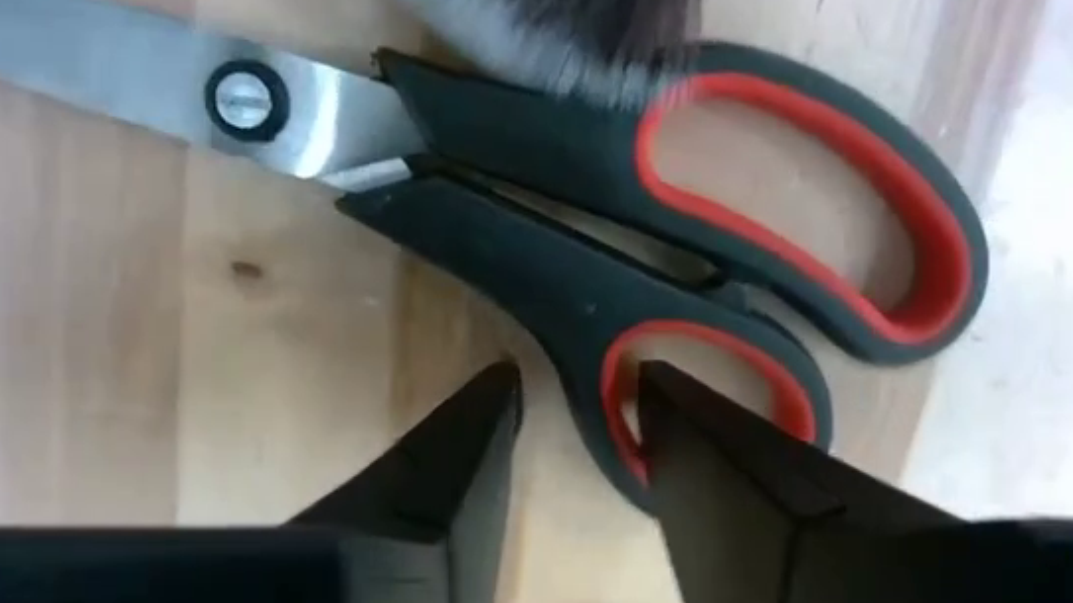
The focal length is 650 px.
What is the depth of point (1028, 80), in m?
0.091
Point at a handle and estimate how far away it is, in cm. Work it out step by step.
Position in the image: (564, 149)
Edges: (653, 233), (742, 48)
Size in the image = √((742 - 653)² + (233 - 48)²) = 205 px
Actual size ≈ 2.6 cm
Distance = focal length · actual size / size in the image = 650 · 2.6 / 205 = 8.2 cm
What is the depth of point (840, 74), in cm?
8.7
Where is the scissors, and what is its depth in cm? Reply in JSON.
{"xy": [380, 135], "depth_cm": 8.1}
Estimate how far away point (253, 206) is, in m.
0.083
